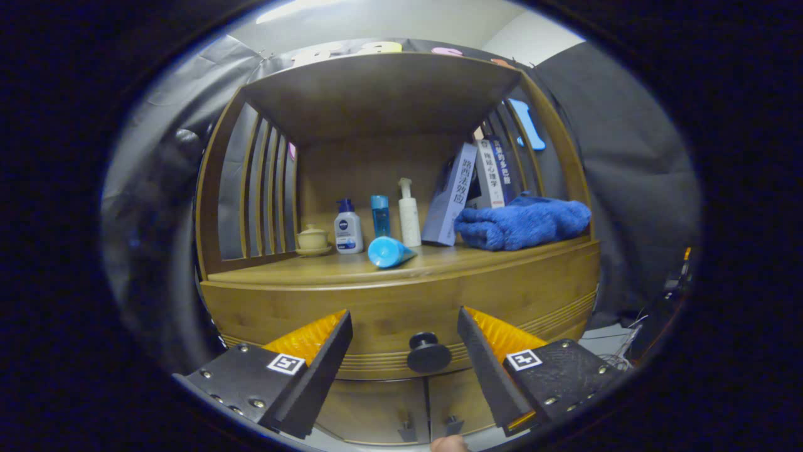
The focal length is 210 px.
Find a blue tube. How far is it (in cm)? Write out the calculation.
Pixel: (389, 253)
Edges: (371, 242), (401, 262)
Size in pixels = √((401 − 371)² + (262 − 242)²) = 36 px
True size ≈ 3.6 cm
Depth = focal length × true size / size in pixels = 210 × 3.6 / 36 = 21.0 cm
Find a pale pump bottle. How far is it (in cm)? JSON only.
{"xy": [408, 208], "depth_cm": 47.6}
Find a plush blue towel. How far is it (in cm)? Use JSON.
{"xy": [536, 220], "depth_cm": 20.4}
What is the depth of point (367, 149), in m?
0.535
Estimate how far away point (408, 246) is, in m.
0.470
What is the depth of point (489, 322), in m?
0.117
